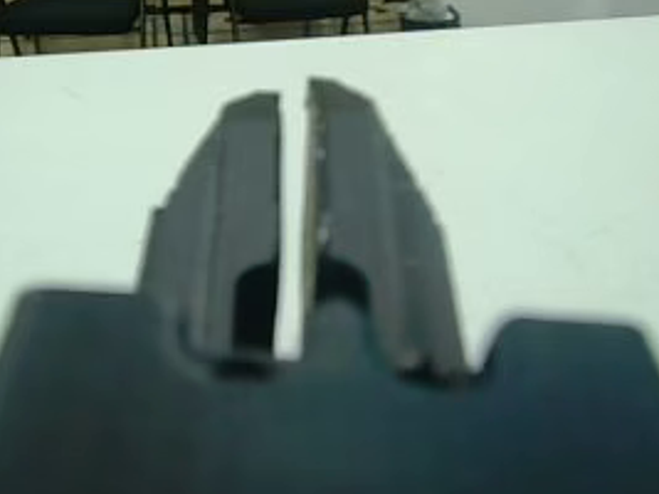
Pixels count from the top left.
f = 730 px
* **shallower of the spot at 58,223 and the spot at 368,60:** spot at 58,223
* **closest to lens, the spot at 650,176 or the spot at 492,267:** spot at 492,267
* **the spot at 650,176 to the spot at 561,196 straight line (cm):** 6
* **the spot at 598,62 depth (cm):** 58
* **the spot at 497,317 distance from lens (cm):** 29
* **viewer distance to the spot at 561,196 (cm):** 38
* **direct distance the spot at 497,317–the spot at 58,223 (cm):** 20
